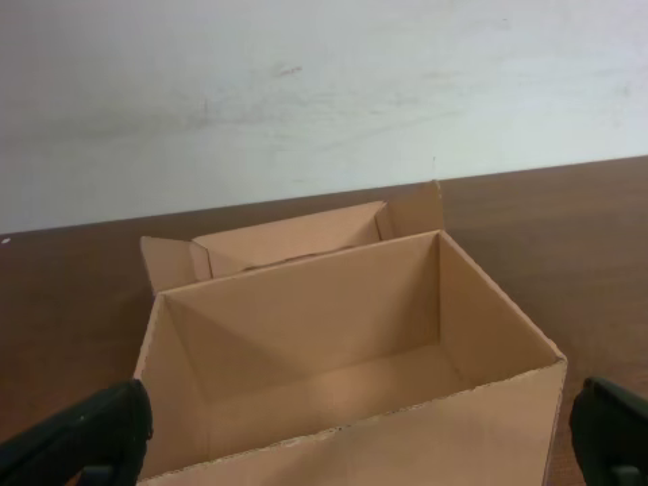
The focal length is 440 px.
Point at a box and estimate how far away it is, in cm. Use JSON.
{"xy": [347, 366], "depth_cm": 33.5}
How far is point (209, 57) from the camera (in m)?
0.533
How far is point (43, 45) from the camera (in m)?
0.513
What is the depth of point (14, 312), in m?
0.444
